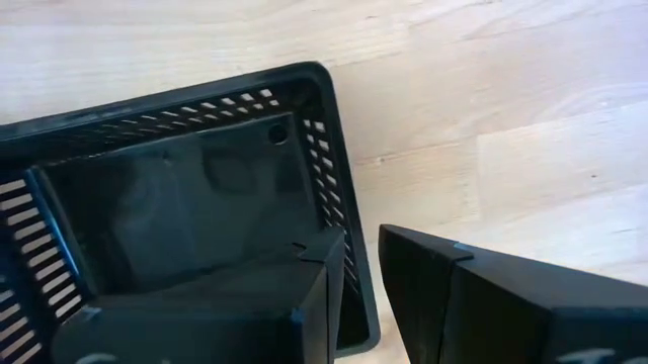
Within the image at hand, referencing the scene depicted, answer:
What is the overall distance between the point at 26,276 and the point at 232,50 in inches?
5.71

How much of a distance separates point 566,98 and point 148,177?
0.22m

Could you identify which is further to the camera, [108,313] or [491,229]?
[491,229]

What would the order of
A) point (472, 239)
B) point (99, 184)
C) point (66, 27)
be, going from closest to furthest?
point (66, 27) → point (99, 184) → point (472, 239)

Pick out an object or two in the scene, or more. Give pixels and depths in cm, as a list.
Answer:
- black basket (182,192): 16.5 cm

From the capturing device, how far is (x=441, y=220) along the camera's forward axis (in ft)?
0.61

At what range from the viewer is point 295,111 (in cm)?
15.8

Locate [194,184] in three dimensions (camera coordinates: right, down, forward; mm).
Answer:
(-66, 0, 164)

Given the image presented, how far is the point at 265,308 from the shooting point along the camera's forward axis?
35 mm

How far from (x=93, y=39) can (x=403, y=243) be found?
0.15 m

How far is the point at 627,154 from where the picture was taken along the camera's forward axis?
0.609 ft

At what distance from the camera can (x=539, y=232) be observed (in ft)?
0.64

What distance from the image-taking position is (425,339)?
0.06 metres

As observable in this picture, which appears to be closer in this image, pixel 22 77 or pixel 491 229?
pixel 22 77

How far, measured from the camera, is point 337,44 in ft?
0.49

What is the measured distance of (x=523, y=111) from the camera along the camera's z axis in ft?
0.56

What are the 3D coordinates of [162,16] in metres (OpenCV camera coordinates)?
(-0.070, -0.072, 0.139)

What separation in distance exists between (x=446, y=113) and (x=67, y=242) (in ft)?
0.67
